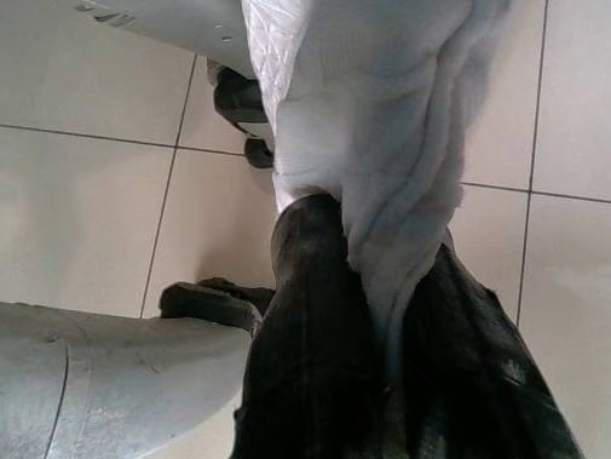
| depth to the surface at [595, 11] (mm) | 672 |
| the surface at [157, 142] distance from viewpoint (mm) | 911 |
| the surface at [165, 401] distance to camera (mm) | 291 |
